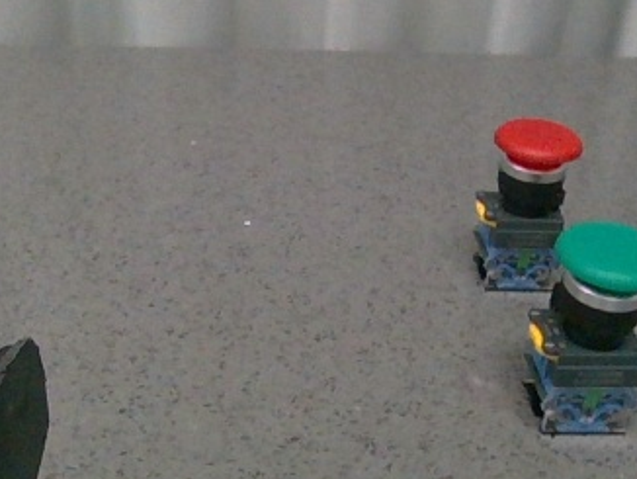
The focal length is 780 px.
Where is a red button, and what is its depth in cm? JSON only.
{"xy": [534, 143], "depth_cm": 33.8}
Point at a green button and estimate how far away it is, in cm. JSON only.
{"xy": [612, 257], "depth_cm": 26.1}
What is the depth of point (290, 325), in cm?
34.5
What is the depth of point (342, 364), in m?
0.322
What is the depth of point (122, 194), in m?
0.448
